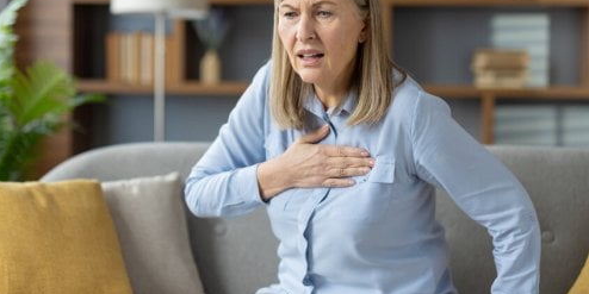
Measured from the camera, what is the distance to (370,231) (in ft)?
7.66

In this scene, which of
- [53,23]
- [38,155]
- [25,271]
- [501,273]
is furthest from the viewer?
[53,23]

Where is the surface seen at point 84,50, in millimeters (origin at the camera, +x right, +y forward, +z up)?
(-1067, 5866, 490)

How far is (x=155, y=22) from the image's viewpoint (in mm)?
5965

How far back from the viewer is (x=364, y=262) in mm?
2359

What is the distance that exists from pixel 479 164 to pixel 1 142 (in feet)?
7.73

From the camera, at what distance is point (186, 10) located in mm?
4808

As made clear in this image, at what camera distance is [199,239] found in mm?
3073

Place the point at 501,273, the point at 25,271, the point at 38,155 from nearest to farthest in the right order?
the point at 501,273
the point at 25,271
the point at 38,155

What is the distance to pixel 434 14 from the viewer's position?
587 centimetres

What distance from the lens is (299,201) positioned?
2.41m

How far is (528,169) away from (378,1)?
880 millimetres

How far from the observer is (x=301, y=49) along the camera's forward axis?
232cm

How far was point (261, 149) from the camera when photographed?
2606 mm

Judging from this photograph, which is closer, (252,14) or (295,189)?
(295,189)

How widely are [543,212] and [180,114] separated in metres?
3.24

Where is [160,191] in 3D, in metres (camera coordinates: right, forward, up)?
(-0.34, 2.98, -0.11)

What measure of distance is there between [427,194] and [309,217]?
25 centimetres

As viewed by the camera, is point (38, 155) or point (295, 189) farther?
point (38, 155)

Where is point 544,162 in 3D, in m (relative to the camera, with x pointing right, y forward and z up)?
(0.64, 3.02, -0.04)

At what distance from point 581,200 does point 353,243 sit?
0.89 meters

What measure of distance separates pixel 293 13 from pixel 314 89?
20 centimetres
